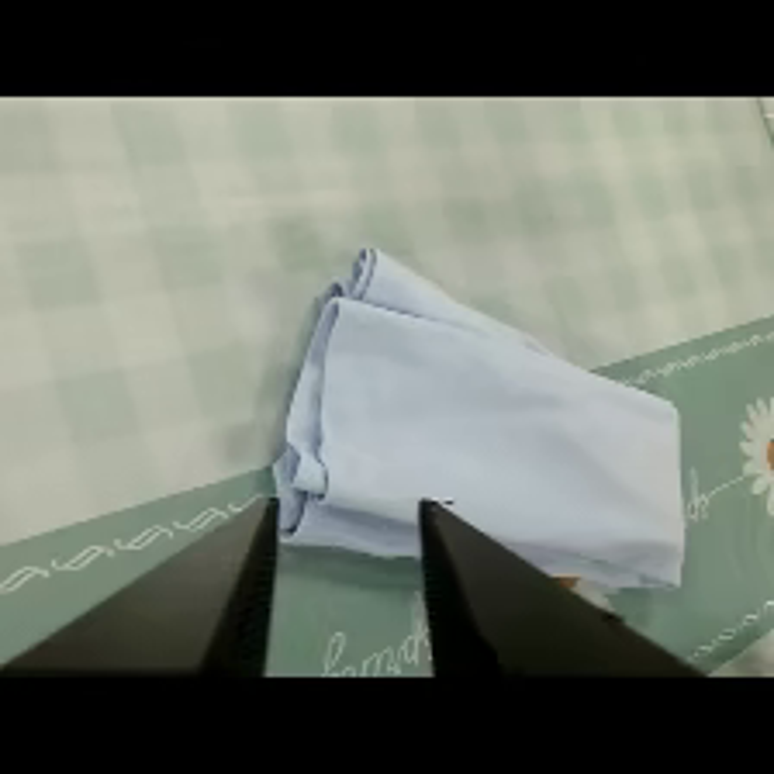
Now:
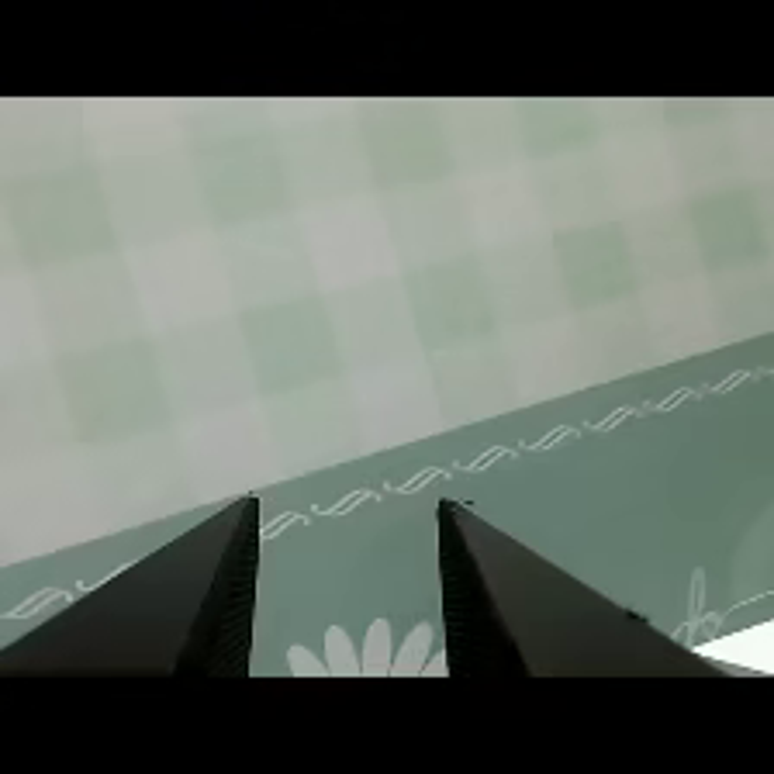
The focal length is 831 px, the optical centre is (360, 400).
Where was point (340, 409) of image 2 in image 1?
[137, 461]
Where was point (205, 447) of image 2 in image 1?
[23, 489]
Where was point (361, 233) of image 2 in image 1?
[152, 328]
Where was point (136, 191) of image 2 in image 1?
out of view
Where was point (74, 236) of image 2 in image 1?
out of view
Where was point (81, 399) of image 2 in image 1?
out of view
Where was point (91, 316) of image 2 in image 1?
out of view
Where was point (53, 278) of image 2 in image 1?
out of view
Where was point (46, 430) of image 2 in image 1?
out of view
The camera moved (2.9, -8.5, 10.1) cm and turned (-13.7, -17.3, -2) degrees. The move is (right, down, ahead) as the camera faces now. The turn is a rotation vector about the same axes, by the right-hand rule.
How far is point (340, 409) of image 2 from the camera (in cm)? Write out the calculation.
Same point in image 1: (137, 461)
Lens distortion: small
Corrected for the turn = (137, 461) rotated by (13.7, 17.3, 2) degrees = (395, 257)
Disparity in y = 257 - 409 = -152 px
Pixels from centre = 257 - 400 = -143 px
Depth = (focal length × move down - pixels from centre × move ahead) / disparity = (831 × (-8.5) - (-143) × 10.1) / (-152) = (-7063.5 - (-1444.3)) / (-152) = -5619.2 / (-152) = 37.0 cm
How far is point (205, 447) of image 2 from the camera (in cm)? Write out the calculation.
Same point in image 1: (23, 489)
Lens distortion: small
Corrected for the turn = (23, 489) rotated by (13.7, 17.3, 2) degrees = (291, 282)
Disparity in y = 282 - 447 = -165 px
Pixels from centre = 282 - 400 = -118 px
Depth = (focal length × move down - pixels from centre × move ahead) / disparity = (831 × (-8.5) - (-118) × 10.1) / (-165) = (-7063.5 - (-1191.8)) / (-165) = -5871.7 / (-165) = 35.6 cm
